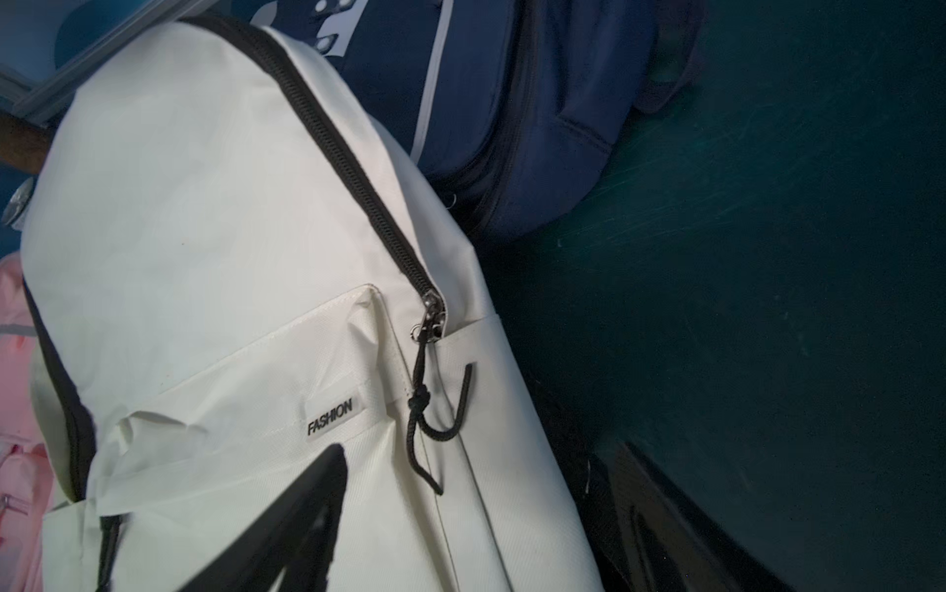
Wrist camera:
Once the picture is rotated 180 degrees, which would have the smaller top-origin y pixel value, the black zip near (354, 169) or the small white label near (330, 416)?
A: the black zip B: the small white label
B
As the wrist camera sees it, which direction, left or right, takes the gripper away from contact with the small white label near (330, 416)?
A: left B: right
B
